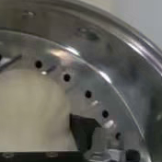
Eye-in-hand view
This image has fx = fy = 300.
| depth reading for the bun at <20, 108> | 21.6 cm |
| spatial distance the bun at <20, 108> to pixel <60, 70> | 6.0 cm |
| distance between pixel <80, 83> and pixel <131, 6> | 26.2 cm |
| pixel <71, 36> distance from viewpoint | 25.2 cm |
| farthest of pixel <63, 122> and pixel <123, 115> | Pixel <123, 115> |
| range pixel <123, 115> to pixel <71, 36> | 8.4 cm |
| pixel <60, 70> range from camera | 26.2 cm |
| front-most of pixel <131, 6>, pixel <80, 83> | Pixel <80, 83> |
